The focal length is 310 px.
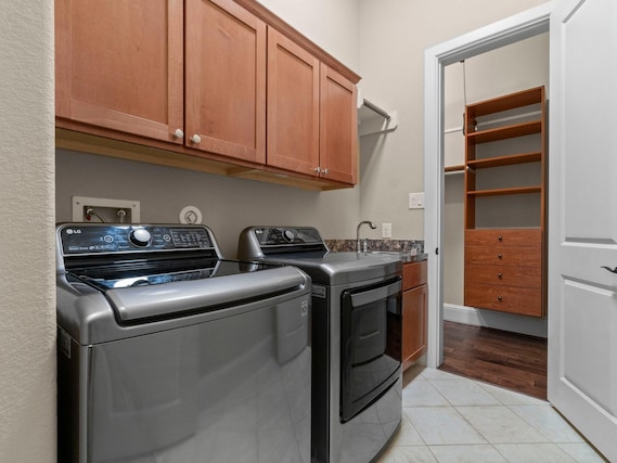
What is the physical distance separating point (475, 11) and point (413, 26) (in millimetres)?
437

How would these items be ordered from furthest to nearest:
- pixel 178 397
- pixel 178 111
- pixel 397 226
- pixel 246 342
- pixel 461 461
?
1. pixel 397 226
2. pixel 461 461
3. pixel 178 111
4. pixel 246 342
5. pixel 178 397

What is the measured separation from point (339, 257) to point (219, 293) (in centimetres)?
89

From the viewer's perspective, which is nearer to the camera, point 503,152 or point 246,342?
point 246,342

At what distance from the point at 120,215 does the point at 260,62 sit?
95cm

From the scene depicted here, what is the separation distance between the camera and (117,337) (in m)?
0.59

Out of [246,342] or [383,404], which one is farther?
[383,404]

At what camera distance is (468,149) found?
329 cm

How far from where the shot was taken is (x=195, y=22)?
1201 millimetres

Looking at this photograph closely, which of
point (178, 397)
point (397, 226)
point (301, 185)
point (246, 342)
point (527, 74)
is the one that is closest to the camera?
point (178, 397)

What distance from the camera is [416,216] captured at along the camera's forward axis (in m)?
2.50

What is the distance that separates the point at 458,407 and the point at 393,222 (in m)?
1.34

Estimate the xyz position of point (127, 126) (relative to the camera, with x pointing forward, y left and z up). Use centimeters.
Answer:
(103, 61, 35)

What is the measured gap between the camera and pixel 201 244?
1350 millimetres

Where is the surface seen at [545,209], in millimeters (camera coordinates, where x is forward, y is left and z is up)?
(2859, -2085, 190)

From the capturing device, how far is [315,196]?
2.39 metres

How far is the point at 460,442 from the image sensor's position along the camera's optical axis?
155 cm

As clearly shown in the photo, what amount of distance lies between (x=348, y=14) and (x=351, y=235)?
1.90 metres

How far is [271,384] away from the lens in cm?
90

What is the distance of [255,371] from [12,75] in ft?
2.60

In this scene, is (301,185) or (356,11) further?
(356,11)

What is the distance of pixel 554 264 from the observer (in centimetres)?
183

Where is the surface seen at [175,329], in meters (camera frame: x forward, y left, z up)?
(0.67, 0.29, -0.21)
